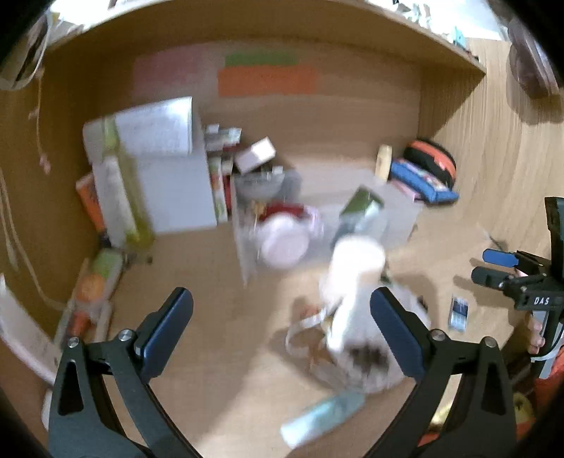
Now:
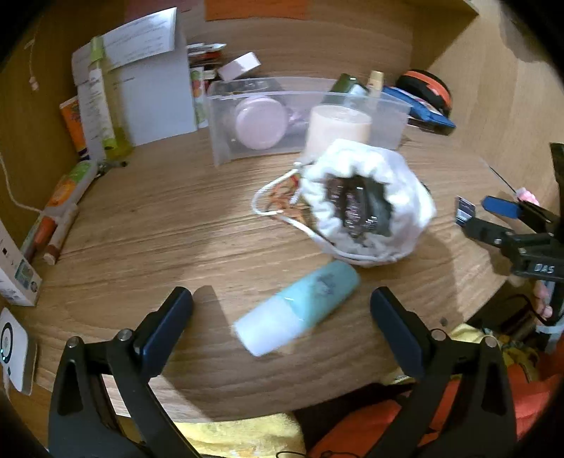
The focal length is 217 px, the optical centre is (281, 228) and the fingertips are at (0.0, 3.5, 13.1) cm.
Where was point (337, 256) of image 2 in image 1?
[350, 388]
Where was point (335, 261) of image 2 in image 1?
[347, 391]
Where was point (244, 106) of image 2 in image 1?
[270, 232]
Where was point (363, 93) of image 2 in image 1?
[378, 209]
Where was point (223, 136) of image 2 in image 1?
[250, 253]
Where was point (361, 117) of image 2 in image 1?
[376, 255]
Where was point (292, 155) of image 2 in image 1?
[312, 267]
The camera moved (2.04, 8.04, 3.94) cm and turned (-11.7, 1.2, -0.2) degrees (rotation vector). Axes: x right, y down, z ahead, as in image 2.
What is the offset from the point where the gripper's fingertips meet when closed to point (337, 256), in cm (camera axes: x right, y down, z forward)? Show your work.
Same point in image 1: (350, 388)
Lens distortion: too large to triangulate
Estimated depth ≈ 12.3 cm
Right of the camera = (x − centre x) × depth / focal length = (337 − 281) × 12.3 / 217 = 3.2 cm
Down from the camera = (y − centre y) × depth / focal length = (256 − 228) × 12.3 / 217 = 1.6 cm
From the fingertips = (right, down, depth) − fingertips = (3.2, 1.6, 12.3) − (0.0, 3.5, 13.1) = (3.2, -1.9, -0.8) cm
Is that point where the fingertips would close? no
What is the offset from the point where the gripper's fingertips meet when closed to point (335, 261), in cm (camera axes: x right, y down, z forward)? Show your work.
Same point in image 1: (347, 391)
Lens distortion: too large to triangulate
Estimated depth ≈ 12.2 cm
Right of the camera ≈ 3.1 cm
Down from the camera ≈ 2.0 cm
From the fingertips = (right, down, depth) − fingertips = (3.1, 2.0, 12.2) − (0.0, 3.5, 13.1) = (3.1, -1.5, -0.9) cm
Is that point where the fingertips would close? maybe
